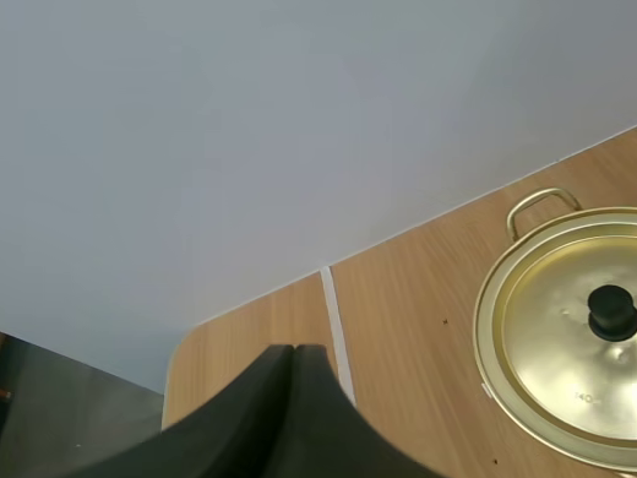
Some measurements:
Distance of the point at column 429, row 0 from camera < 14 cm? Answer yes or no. no
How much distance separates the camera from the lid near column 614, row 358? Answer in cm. 26.5 cm
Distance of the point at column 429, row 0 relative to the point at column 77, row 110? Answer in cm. 26.3 cm
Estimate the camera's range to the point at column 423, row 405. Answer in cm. 38.6 cm
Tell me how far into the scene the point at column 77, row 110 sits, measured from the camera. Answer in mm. 356 mm
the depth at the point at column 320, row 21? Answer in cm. 32.8 cm
